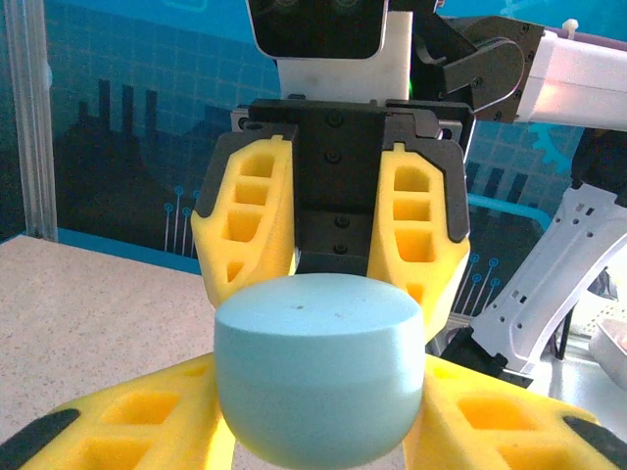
Check whether the distance from the camera to pixel 515,426 exceeds 0.15 m.
Answer: No.
What is the depth value of the case at pixel 318,367 (meters)?
Answer: 0.061 m.
Tell me: pixel 334,77 or pixel 380,42, which is nearer the camera?
Answer: Pixel 380,42.
Could you estimate how far pixel 608,444 is from the camera (meters)?
Answer: 0.055 m.
Compared with pixel 213,52, is pixel 579,158 farther from the camera?
Answer: No.
Based on this photo, what's the distance between the case at pixel 318,367 and pixel 258,188 (meters)?
Answer: 0.069 m.
